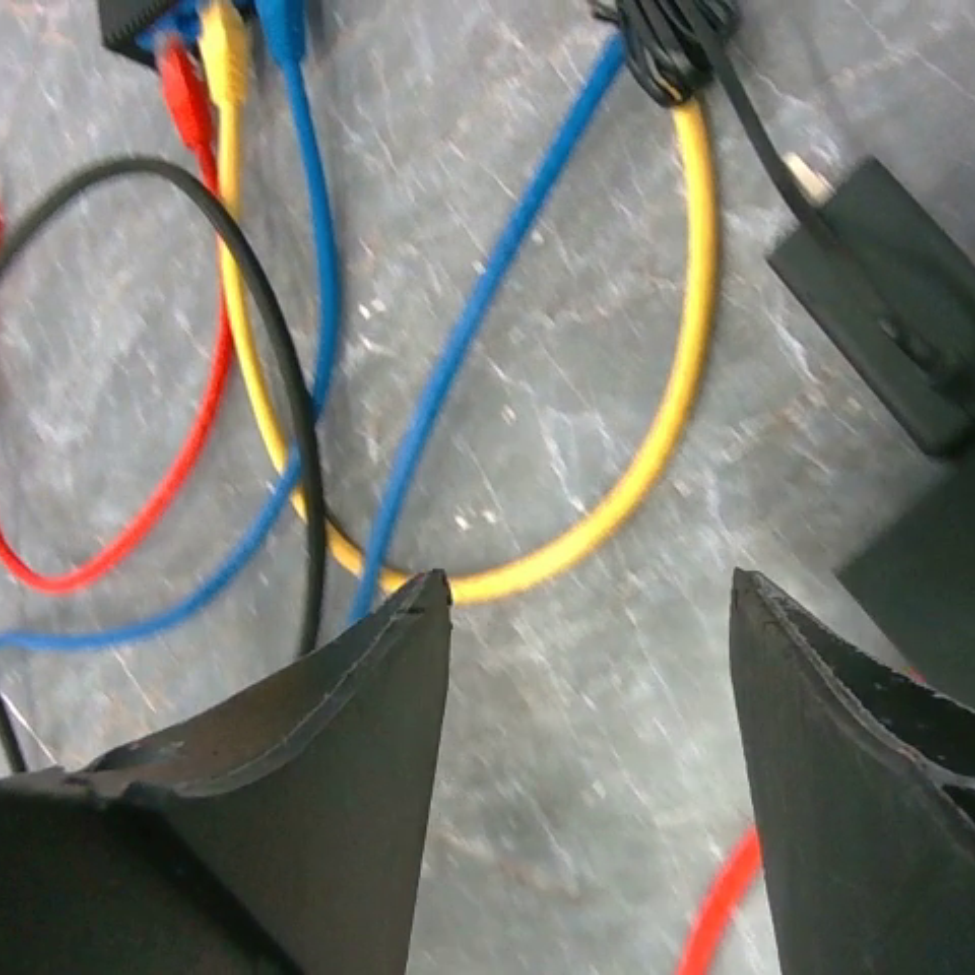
1. Identify whether the red plug @ (179, 76) is left or right of the gripper in the image.
Left
